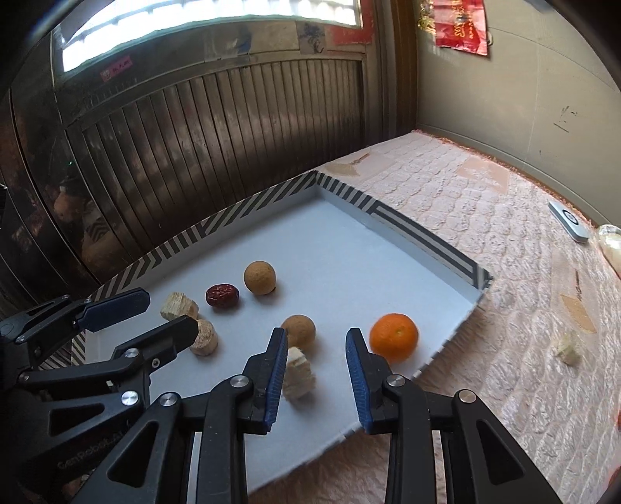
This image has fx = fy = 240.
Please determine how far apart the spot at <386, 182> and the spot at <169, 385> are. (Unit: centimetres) 35
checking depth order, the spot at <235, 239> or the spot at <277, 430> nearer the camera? spot at <277, 430>
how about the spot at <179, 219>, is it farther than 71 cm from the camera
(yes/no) no
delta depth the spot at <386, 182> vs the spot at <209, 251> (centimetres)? 7
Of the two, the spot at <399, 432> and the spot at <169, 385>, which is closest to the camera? spot at <399, 432>
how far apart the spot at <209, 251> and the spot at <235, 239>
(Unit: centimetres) 3
